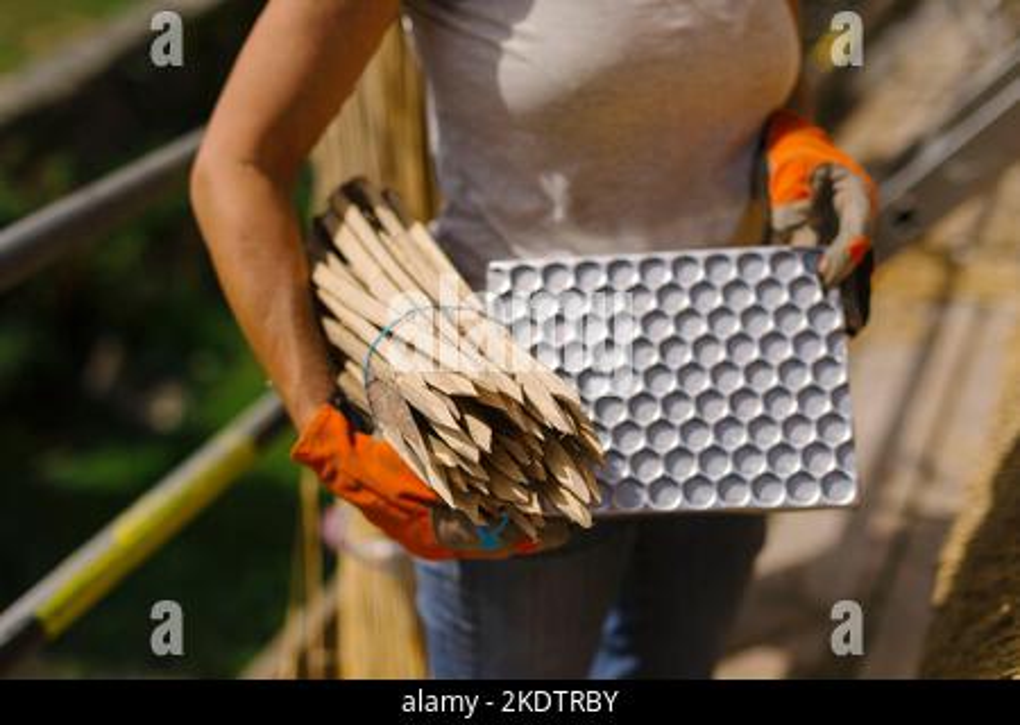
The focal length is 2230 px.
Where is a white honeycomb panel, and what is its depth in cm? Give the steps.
Position in the image: (697, 374)
Opposite edges: (493, 266), (851, 451)
Span in pixels = sqrt((851 - 493)^2 + (451 - 266)^2) = 403 px
Physical span: about 37.6 cm
Distance = focal length * physical span / span in pixels = 2230 * 37.6 / 403 = 208.1 cm
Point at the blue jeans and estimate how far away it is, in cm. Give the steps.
Position in the image: (597, 601)
Opposite edges: (425, 628), (751, 569)
Span in pixels = sqrt((751 - 425)^2 + (628 - 569)^2) = 331 px
Physical span: about 35.7 cm
Distance = focal length * physical span / span in pixels = 2230 * 35.7 / 331 = 240.5 cm
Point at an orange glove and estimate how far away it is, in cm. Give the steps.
Position in the image: (400, 495)
Opposite edges: (300, 436), (547, 547)
Span in pixels = sqrt((547 - 300)^2 + (547 - 436)^2) = 271 px
Physical span: about 25.2 cm
Distance = focal length * physical span / span in pixels = 2230 * 25.2 / 271 = 207.4 cm
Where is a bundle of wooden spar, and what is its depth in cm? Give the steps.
Position in the image: (445, 370)
Opposite edges: (323, 216), (581, 524)
Span in pixels = sqrt((581 - 323)^2 + (524 - 216)^2) = 402 px
Physical span: about 36.3 cm
Distance = focal length * physical span / span in pixels = 2230 * 36.3 / 402 = 201.4 cm
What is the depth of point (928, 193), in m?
2.503
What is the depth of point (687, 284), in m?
2.087
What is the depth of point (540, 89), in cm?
212.8
